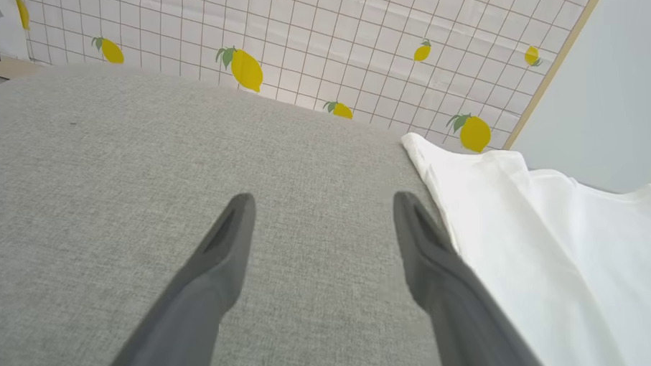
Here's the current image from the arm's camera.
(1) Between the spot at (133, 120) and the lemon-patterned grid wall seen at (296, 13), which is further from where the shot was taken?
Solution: the lemon-patterned grid wall seen at (296, 13)
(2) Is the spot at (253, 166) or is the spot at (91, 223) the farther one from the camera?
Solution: the spot at (253, 166)
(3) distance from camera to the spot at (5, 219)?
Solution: approximately 16 centimeters
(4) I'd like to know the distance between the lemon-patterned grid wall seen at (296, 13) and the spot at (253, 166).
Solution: approximately 64 centimeters
